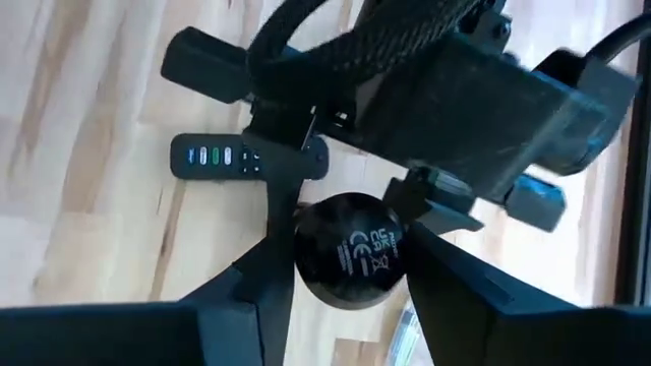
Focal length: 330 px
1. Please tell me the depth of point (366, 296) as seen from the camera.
roughly 95 mm
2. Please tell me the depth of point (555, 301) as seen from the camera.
roughly 61 mm
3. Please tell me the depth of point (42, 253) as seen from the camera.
roughly 260 mm
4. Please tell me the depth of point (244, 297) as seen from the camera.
roughly 60 mm
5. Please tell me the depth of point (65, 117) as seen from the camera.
roughly 268 mm
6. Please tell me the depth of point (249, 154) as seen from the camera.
roughly 273 mm
